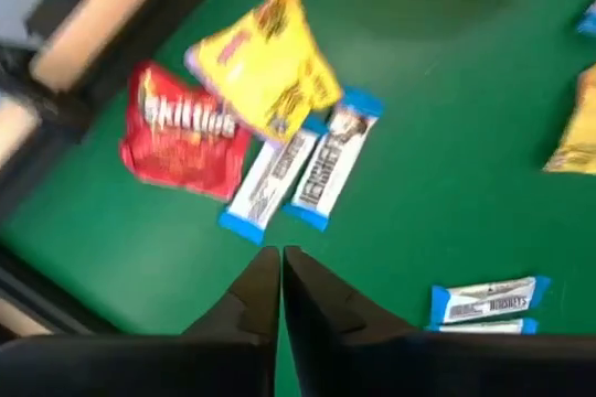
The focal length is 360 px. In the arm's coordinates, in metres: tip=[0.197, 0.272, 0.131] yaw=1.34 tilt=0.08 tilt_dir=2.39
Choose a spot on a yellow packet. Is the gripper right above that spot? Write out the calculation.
Yellow packet: at (265, 66)
Going straight down, the gripper lands at: (259, 176)
Offset right in the picture ≈ 0.003 m
Offset up in the picture ≈ 0.066 m
Picture right, in the arm's axes = (cos(yaw), sin(yaw)) = (cos(1.34), sin(1.34)) = (0.229, 0.973)
Picture up, in the arm's axes = (-sin(yaw), cos(yaw)) = (-0.973, 0.229)
Move = offset right × picture right + offset up × picture up = 0.003 × (0.229, 0.973) + 0.066 × (-0.973, 0.229) = (-0.064, 0.018) m
Goal = tip + move = (0.197, 0.272) + (-0.064, 0.018) = (0.133, 0.290) m
Distance to move = √((-0.064)² + 0.018²) = 0.066 m
Lined up (within 0.02 m)? 0.066 ≥ 0.02, so no
